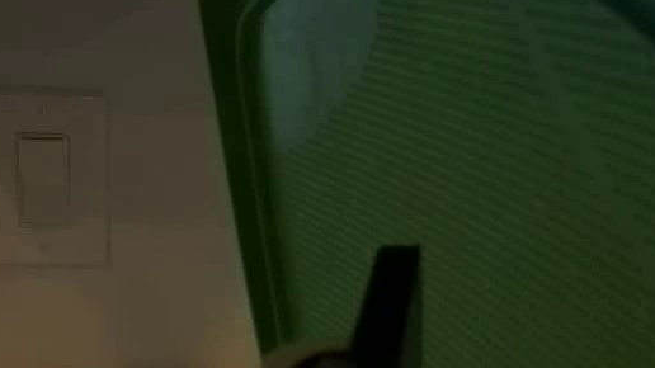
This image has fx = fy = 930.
Along the camera's viewing axis, the point at (587, 174) is 16.6 centimetres out.
Between the point at (184, 316) and the point at (579, 194), the greater distance from the camera belongs to the point at (184, 316).
The z-distance from the camera to the point at (24, 319) is 71.3 centimetres.
From the viewpoint of this photo, the point at (38, 61) is 67.0 centimetres away.
The point at (568, 278) has a depth from the camera of 17.8 centimetres.
